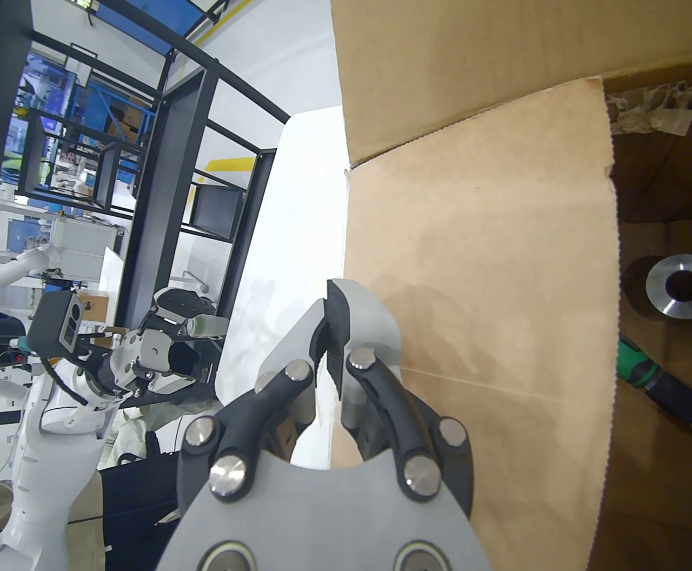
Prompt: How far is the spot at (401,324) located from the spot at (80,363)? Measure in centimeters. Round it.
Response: 37cm

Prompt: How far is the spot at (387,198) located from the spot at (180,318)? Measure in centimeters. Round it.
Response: 32cm

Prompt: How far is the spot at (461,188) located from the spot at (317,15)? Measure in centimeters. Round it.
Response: 221cm

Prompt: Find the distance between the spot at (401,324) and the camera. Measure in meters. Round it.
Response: 0.13m

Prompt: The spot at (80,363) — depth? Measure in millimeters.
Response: 288mm

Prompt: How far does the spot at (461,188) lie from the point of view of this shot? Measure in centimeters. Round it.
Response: 12cm

